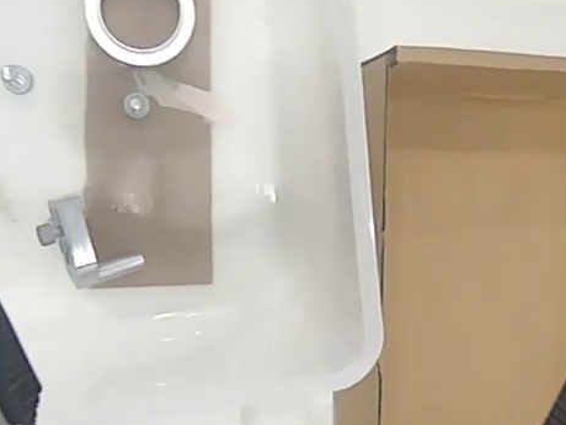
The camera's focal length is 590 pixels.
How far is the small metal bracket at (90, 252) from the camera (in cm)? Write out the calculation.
True size ~ 4.5 cm
Endpoints: (48, 211), (116, 277)
Size in the image = sqrt((116 - 48)**2 + (277 - 211)**2) = 95 px
Distance from the camera = focal length * true size / size in the image = 590 * 4.5 / 95 = 27.9 cm
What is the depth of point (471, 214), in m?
0.338
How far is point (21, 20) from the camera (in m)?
0.268
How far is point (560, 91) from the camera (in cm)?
31.9
